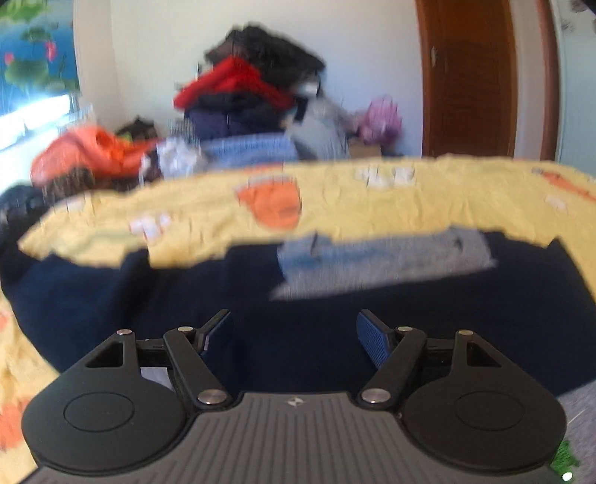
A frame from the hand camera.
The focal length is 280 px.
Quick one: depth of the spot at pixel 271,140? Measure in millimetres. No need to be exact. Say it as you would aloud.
Six hundred sixty-three millimetres
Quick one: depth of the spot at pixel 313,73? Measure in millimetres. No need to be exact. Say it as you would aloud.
One thousand six hundred forty-seven millimetres
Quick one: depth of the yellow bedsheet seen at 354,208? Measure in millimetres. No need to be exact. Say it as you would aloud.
Three hundred fourteen millimetres
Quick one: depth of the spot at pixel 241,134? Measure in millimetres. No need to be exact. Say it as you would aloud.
One thousand three hundred twenty millimetres
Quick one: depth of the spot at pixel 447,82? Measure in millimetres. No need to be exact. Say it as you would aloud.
One thousand five hundred eighty-four millimetres
